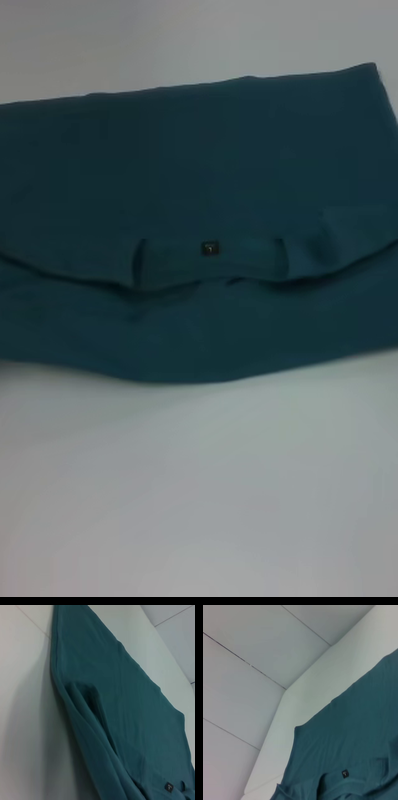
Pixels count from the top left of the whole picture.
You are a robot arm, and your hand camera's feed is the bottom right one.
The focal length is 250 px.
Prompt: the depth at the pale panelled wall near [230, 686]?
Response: About 1181 millimeters

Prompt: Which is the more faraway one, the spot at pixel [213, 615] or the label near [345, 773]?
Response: The spot at pixel [213, 615]

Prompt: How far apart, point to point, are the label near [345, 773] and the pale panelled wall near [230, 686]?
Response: About 846 millimeters

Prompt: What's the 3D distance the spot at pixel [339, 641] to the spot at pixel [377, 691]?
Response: About 545 millimeters

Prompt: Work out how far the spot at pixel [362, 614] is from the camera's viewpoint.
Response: About 939 millimeters

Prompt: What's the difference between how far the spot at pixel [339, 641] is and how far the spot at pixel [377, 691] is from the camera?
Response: About 491 millimeters

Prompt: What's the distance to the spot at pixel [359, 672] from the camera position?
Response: About 689 millimeters

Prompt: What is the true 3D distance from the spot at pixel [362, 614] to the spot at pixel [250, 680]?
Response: About 628 millimeters

